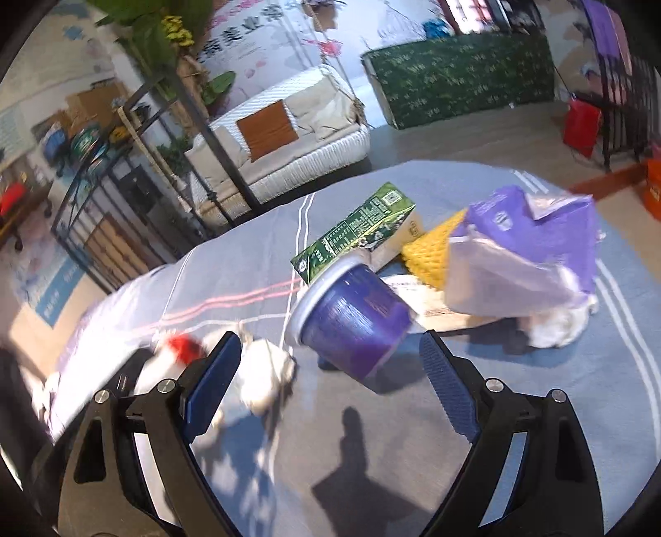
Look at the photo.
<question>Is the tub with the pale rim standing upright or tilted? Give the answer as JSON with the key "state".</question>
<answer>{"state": "tilted"}</answer>
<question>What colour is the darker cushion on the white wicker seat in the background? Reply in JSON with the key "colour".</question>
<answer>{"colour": "brown"}</answer>
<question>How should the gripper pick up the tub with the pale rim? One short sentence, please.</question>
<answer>Grip it gently around its sides so it isn't crushed or tipped further.</answer>
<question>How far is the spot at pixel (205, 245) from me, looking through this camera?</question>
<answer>about 495 mm</answer>
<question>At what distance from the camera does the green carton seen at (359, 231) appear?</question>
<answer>about 210 mm</answer>
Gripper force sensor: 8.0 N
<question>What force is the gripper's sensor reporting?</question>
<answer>It reads 8.0 N.</answer>
